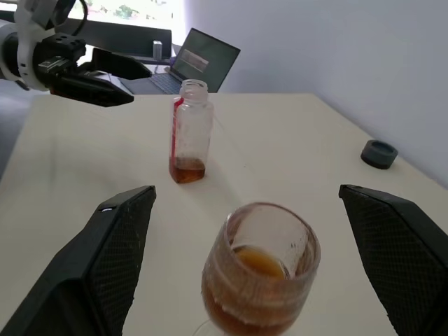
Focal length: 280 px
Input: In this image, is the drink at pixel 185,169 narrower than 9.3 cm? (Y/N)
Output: Y
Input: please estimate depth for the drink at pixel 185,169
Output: 42.7 cm
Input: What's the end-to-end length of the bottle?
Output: 15.9 cm
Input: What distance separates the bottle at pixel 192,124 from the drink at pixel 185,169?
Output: 7.9 cm
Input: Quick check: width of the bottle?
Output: 5.6 cm
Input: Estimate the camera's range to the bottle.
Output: 38.3 cm
